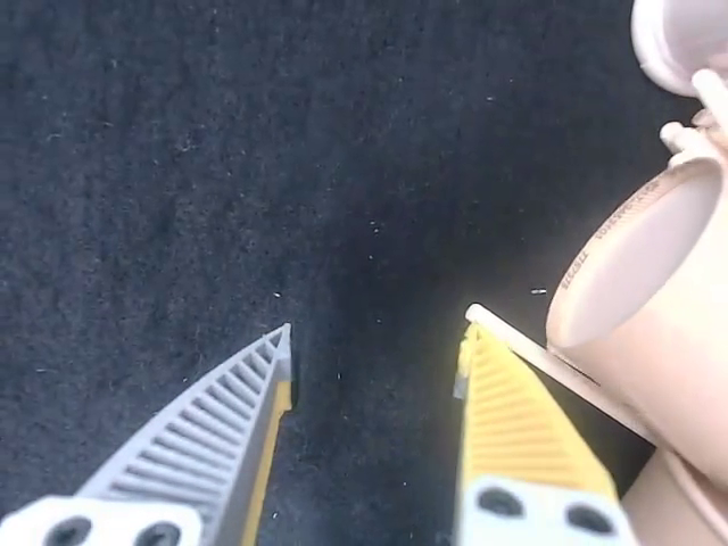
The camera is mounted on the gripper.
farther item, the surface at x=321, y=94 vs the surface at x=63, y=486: the surface at x=63, y=486
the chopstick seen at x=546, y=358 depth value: 15.2 centimetres
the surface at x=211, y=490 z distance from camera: 7.8 centimetres
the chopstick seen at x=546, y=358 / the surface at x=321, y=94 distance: 9.9 centimetres
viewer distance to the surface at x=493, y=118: 14.0 centimetres
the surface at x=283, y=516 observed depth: 16.5 centimetres
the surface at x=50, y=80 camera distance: 13.7 centimetres
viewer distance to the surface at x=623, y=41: 13.7 centimetres
